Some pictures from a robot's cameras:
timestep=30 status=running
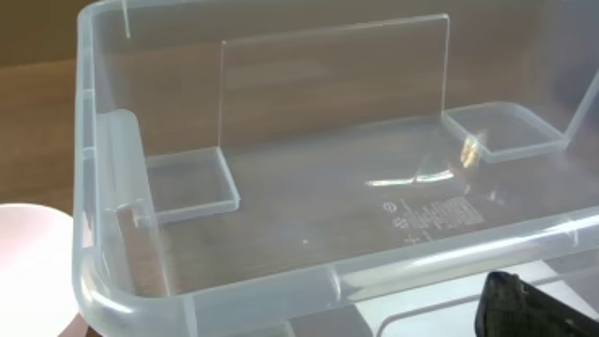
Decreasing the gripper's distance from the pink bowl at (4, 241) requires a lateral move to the left.
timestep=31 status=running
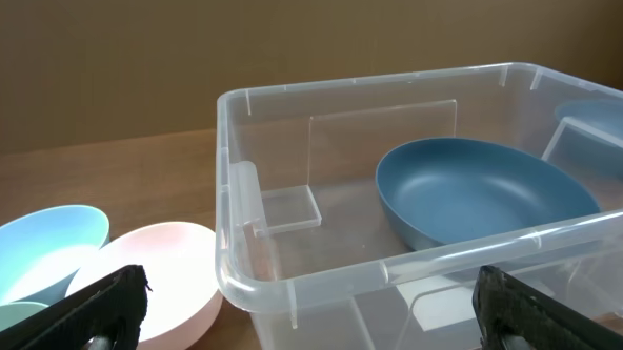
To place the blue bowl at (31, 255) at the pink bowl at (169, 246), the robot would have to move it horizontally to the right in the image.
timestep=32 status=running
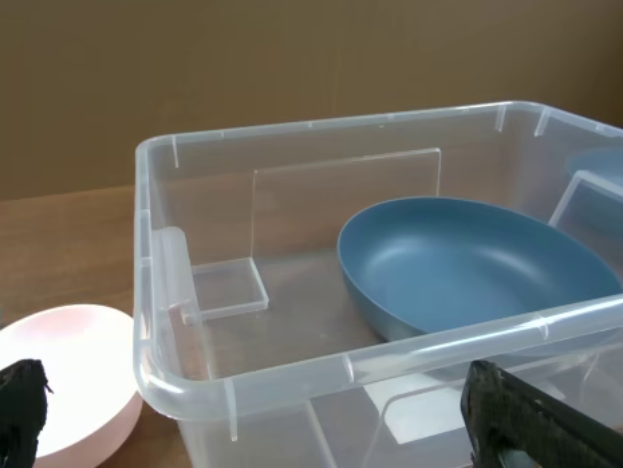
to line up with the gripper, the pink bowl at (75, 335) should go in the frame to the right.
